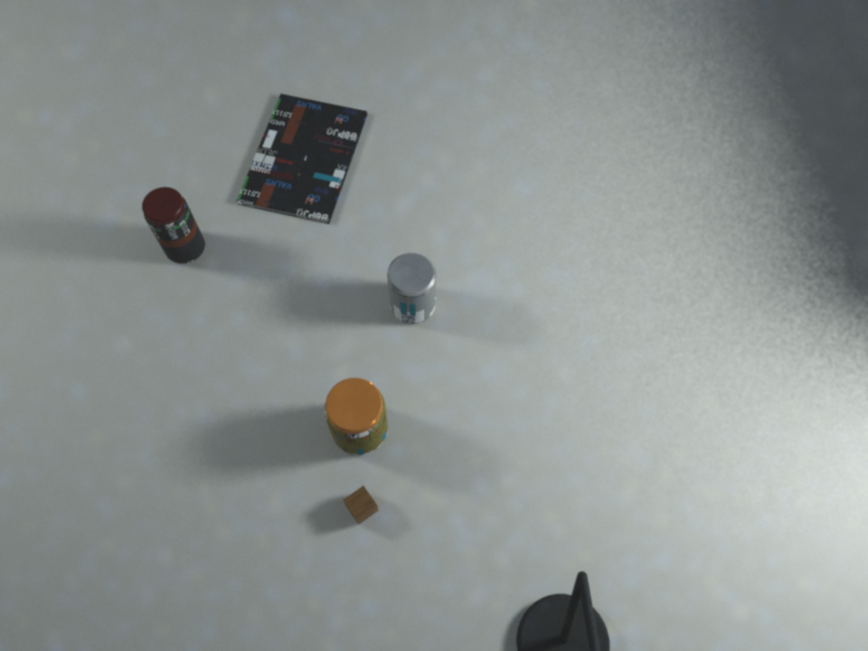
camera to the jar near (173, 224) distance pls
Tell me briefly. The range from the camera to the jar near (173, 224) is 1.25 metres.
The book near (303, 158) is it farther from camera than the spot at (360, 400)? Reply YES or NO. YES
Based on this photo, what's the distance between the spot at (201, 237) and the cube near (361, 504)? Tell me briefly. The distance from the spot at (201, 237) to the cube near (361, 504) is 0.52 metres.
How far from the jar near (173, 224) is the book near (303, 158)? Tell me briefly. The straight-line distance between the book near (303, 158) and the jar near (173, 224) is 0.28 metres.
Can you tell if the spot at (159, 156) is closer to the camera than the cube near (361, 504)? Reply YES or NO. NO
